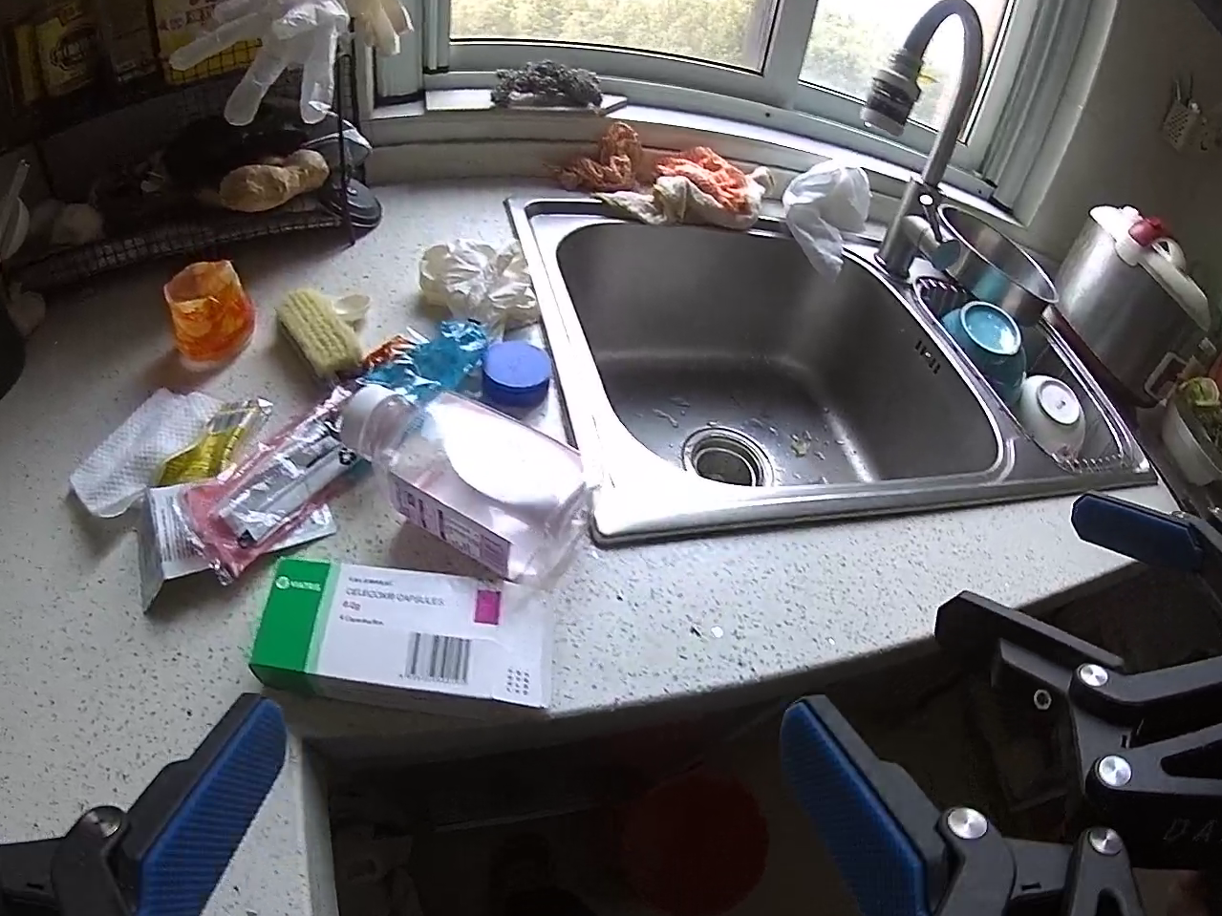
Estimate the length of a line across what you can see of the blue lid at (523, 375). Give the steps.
True size ≈ 4.0 cm
Edges: (482, 372), (549, 377)
Size in the image = √((549 - 482)² + (377 - 372)²) = 67 px
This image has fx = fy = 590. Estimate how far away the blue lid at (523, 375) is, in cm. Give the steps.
Distance = focal length × true size / size in the image = 590 × 4.0 / 67 = 35.2 cm
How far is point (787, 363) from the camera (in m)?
0.672
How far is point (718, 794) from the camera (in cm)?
71.9
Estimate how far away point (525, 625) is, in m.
0.253
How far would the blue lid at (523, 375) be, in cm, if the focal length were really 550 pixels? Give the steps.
Distance = focal length × true size / size in the image = 550 × 4.0 / 67 = 32.8 cm
